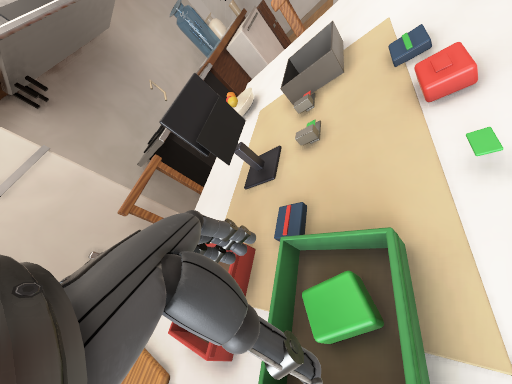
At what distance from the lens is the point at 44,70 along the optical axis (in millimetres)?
1672

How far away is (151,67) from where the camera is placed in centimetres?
251.8

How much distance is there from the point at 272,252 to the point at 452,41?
0.41m

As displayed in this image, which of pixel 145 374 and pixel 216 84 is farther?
pixel 216 84

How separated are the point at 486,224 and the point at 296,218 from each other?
19.0 cm

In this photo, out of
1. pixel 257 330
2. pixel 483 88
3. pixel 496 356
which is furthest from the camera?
pixel 483 88

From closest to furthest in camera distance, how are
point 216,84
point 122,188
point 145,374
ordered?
1. point 145,374
2. point 122,188
3. point 216,84

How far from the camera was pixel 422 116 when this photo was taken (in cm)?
25.3

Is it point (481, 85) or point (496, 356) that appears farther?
point (481, 85)

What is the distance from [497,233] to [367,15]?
60.3cm

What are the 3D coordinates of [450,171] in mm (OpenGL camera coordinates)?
(206, 22, -203)

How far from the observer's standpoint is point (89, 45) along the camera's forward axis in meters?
2.07

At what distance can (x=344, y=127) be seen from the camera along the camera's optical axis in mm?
345

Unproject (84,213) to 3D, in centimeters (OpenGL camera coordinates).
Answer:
(-100.6, -12.6, -112.5)

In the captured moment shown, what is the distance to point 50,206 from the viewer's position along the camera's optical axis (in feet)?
3.40

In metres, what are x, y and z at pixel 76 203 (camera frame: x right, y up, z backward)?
(-1.039, -0.067, -1.111)

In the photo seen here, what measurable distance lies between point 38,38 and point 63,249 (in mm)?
1573

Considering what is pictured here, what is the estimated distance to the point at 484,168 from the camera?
0.18m

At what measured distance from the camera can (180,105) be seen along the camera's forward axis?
1.101 feet

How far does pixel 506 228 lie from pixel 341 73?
411 mm

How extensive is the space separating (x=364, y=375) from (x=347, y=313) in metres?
0.05

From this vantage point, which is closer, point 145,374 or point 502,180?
point 502,180

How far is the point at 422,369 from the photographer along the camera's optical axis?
13.8 centimetres
